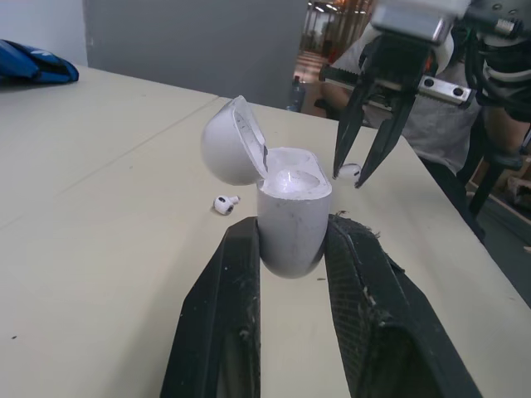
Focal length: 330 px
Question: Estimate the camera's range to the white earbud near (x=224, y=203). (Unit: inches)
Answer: Somewhere near 11.1 inches.

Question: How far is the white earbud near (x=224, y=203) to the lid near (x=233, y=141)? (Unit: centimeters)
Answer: 20.1 centimeters or so.

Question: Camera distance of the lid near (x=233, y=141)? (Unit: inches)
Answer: The lid near (x=233, y=141) sits about 3.3 inches away.

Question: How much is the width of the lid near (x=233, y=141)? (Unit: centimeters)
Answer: Best guess: 1.8 centimeters.

